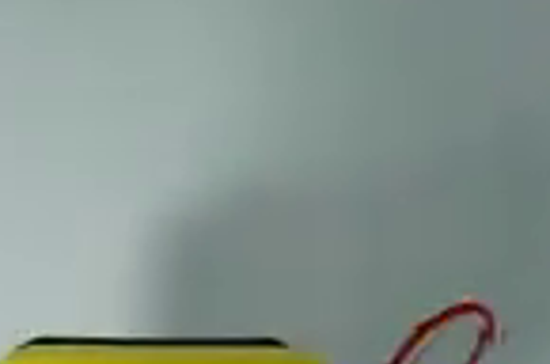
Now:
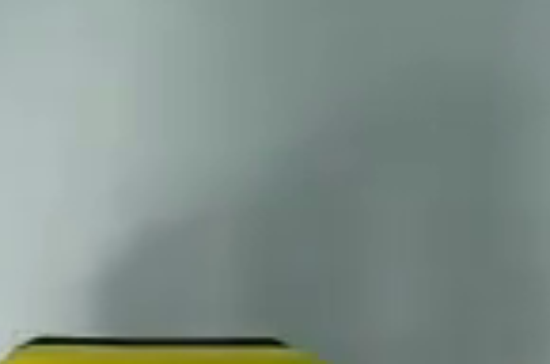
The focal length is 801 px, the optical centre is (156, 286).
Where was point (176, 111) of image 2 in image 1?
out of view
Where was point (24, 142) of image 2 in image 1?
out of view
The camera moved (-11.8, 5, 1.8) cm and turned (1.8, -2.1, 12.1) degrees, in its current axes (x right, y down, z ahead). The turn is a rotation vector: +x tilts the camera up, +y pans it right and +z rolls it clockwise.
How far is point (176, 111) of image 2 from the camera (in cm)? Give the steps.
Same point in image 1: out of view, so can't triangulate
Estimated depth ≈ 16.1 cm
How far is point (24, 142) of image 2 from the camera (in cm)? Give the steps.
Same point in image 1: out of view, so can't triangulate
Estimated depth ≈ 16.1 cm
